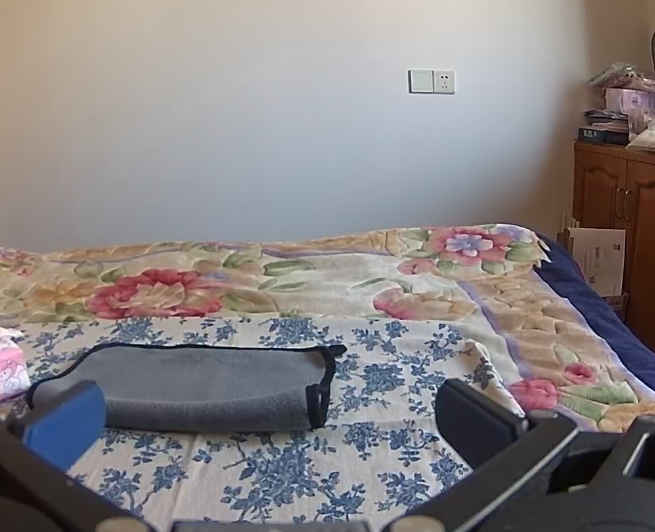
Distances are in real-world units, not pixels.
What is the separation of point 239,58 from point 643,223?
148.8 centimetres

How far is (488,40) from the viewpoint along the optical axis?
1.679m

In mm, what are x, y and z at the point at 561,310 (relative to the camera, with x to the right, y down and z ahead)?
(377, 70, 740)

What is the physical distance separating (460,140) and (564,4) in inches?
28.85

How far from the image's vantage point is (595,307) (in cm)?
76.6

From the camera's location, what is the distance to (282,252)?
1.069 metres

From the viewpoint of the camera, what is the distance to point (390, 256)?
1.029m

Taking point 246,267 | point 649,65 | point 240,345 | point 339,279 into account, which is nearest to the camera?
point 240,345

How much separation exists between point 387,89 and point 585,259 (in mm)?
924

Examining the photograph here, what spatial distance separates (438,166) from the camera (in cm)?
181.9

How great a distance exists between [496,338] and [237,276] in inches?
20.35

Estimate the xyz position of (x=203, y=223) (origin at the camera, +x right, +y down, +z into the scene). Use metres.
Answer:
(-0.473, -0.166, 1.882)

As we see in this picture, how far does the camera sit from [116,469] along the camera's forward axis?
14.44 inches

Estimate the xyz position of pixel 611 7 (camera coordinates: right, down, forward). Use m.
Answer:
(1.191, -1.037, 1.605)

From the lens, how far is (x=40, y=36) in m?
1.641

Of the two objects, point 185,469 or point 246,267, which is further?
point 246,267

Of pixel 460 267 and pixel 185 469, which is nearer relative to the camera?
pixel 185 469

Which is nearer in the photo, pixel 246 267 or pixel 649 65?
pixel 246 267

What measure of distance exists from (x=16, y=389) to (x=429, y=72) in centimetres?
167.7

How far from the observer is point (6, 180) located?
1817mm

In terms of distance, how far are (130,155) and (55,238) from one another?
506 mm

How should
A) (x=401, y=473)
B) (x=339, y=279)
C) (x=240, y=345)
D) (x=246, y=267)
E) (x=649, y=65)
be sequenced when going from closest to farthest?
(x=401, y=473)
(x=240, y=345)
(x=339, y=279)
(x=246, y=267)
(x=649, y=65)

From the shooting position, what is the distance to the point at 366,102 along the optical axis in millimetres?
1754
